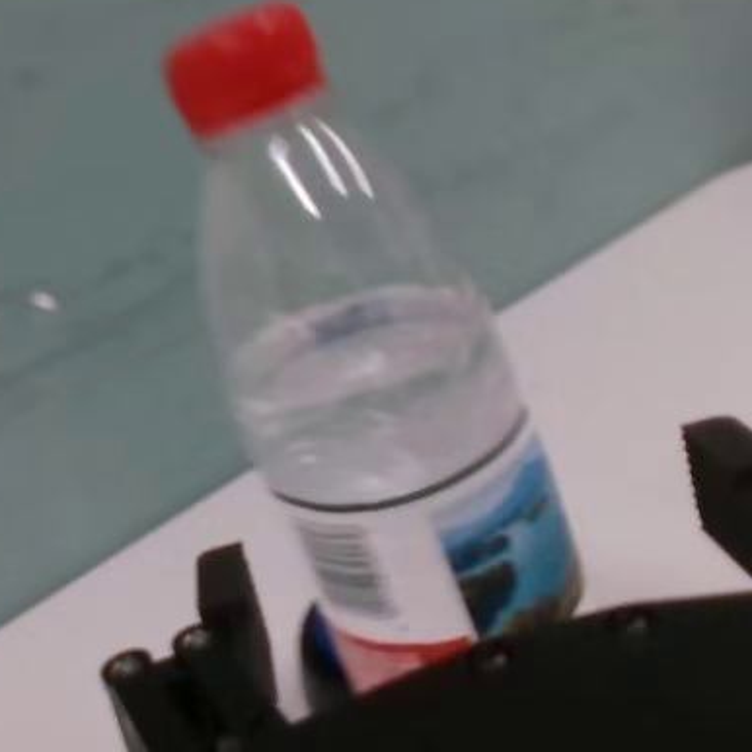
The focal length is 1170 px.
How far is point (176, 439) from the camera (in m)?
0.572
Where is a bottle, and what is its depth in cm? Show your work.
Position in the image: (388, 431)
Edge pixels: (225, 382), (474, 286)
Size in pixels = √((474 − 225)² + (382 − 286)²) = 267 px
Real size ≈ 5.9 cm
Depth = focal length × real size ÷ size in pixels = 1170 × 5.9 ÷ 267 = 25.9 cm
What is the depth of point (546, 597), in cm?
26.1
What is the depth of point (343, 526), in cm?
25.4
